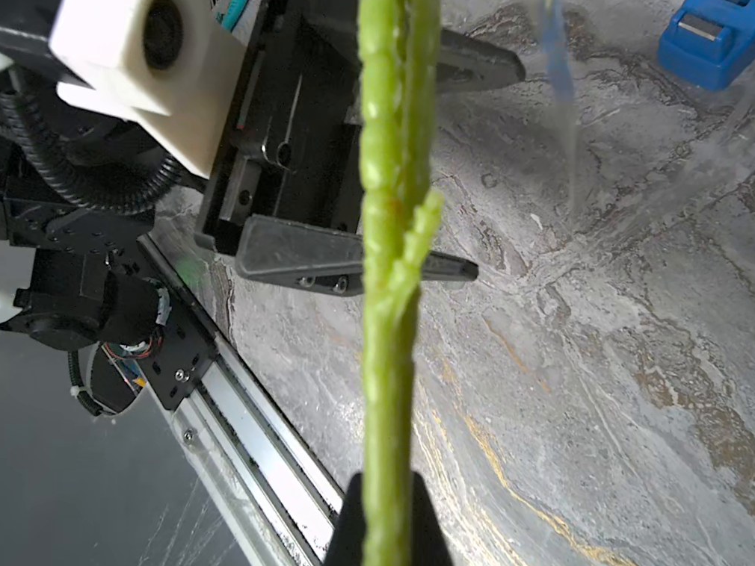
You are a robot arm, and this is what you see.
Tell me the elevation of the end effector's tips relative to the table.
~0.270 m
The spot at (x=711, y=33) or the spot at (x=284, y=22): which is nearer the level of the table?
the spot at (x=711, y=33)
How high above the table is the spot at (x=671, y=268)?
~0.000 m
